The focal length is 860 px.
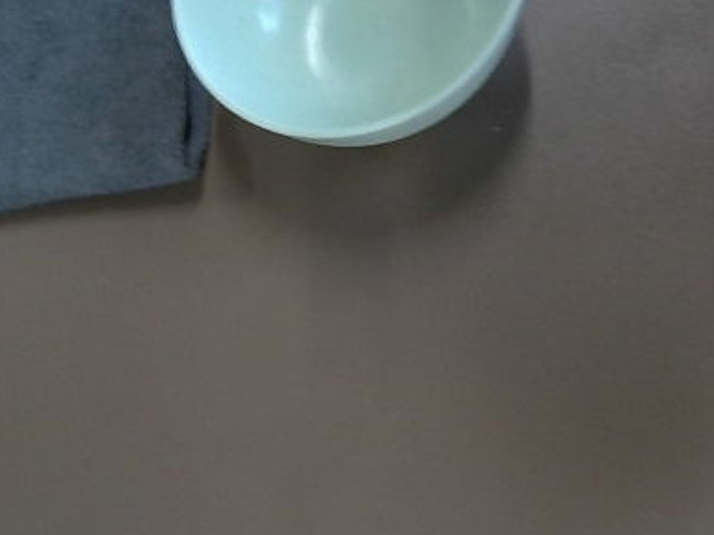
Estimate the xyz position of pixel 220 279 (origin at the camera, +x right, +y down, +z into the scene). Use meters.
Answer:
(-0.056, 0.005, 0.362)

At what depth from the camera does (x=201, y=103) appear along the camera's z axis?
389mm

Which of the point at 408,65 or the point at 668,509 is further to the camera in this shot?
the point at 408,65

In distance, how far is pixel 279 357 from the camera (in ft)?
1.147

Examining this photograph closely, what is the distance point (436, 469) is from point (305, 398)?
59 mm

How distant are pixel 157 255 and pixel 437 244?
0.396ft

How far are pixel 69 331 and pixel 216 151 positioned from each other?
0.098 m

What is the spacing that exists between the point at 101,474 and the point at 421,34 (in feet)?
0.734

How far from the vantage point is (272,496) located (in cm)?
33.9

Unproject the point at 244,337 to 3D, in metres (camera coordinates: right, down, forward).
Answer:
(-0.045, 0.028, 0.356)

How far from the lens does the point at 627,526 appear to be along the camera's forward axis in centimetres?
29.6

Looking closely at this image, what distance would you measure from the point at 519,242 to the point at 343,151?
8.4 cm

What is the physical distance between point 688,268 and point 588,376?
0.054 meters

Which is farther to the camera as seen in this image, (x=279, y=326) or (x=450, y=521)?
(x=279, y=326)

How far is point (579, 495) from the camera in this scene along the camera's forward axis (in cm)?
30.3

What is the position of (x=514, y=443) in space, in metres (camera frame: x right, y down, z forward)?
(0.058, 0.065, 0.314)

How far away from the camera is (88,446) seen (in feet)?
1.205

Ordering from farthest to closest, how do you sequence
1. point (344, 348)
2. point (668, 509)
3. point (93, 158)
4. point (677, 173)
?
point (93, 158) → point (344, 348) → point (677, 173) → point (668, 509)

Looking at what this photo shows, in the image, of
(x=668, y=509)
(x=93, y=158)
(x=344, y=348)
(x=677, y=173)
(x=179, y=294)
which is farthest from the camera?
(x=93, y=158)

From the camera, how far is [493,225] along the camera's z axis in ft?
1.091

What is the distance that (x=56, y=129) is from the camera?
40.6 centimetres

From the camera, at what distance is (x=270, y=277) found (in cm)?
35.6

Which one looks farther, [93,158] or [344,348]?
[93,158]
